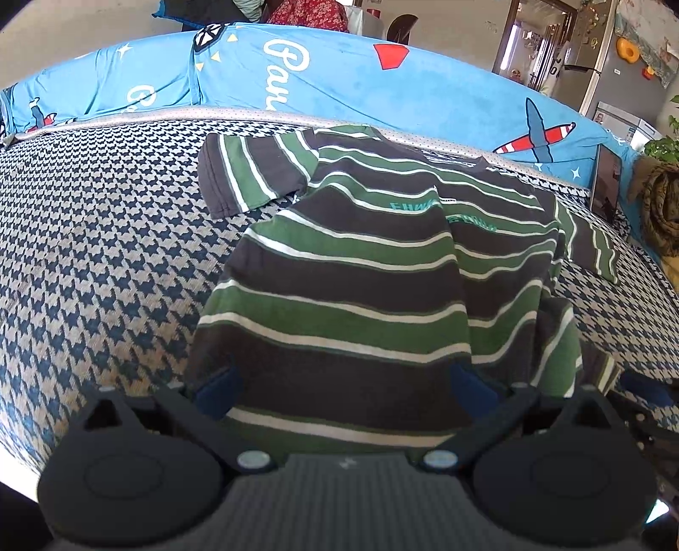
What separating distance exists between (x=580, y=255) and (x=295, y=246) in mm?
335

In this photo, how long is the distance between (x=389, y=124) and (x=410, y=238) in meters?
0.307

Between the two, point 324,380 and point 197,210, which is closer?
point 324,380

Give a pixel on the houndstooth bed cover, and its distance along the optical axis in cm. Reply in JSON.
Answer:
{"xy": [106, 254], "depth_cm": 21.5}

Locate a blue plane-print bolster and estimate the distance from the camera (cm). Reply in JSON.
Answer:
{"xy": [339, 80], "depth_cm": 43.8}

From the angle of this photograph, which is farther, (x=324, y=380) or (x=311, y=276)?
(x=311, y=276)

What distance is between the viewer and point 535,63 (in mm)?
2958

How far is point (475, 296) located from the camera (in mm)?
234

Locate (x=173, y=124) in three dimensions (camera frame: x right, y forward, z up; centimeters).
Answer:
(-28.8, 41.3, 28.0)

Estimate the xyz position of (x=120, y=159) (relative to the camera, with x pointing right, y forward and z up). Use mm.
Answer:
(-313, 326, 184)

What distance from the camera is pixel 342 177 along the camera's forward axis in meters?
0.304

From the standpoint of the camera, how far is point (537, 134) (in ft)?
1.509

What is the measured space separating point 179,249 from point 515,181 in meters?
0.454

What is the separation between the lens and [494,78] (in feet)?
1.391

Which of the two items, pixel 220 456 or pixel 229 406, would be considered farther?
pixel 229 406

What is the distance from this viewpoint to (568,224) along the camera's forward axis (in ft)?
1.164

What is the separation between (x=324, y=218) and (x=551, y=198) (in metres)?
0.367

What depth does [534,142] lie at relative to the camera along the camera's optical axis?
467 mm

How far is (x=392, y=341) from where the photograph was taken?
19.3 cm
